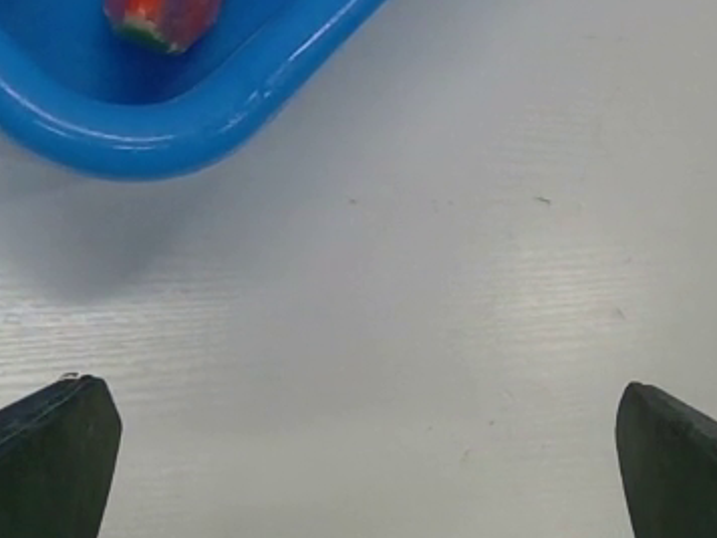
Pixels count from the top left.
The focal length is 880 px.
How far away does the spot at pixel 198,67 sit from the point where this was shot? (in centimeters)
~34.0 centimeters
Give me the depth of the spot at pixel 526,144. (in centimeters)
~39.1 centimeters
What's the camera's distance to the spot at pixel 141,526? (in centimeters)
~30.5 centimeters
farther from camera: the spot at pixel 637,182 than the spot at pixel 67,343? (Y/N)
Y
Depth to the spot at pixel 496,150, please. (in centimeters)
~38.4 centimeters
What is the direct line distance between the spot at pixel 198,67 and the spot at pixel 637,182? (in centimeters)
~20.7 centimeters
